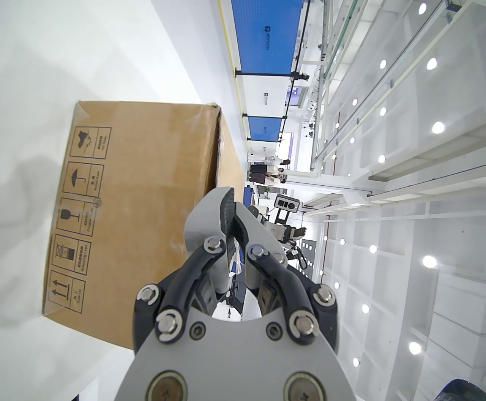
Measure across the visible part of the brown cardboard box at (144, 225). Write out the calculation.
True span ≈ 23.0 cm
Opposite edges: (124, 346), (165, 103)
Span in pixels = sqrt((165 - 124)^2 + (346 - 103)^2) = 246 px
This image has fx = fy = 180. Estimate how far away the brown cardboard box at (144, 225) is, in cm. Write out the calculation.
Depth = focal length * true span / span in pixels = 180 * 23.0 / 246 = 16.8 cm
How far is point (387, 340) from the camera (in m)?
4.152
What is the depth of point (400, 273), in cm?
423.7
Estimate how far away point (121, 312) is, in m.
0.160
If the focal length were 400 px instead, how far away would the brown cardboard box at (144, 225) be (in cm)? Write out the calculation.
Depth = focal length * true span / span in pixels = 400 * 23.0 / 246 = 37.4 cm
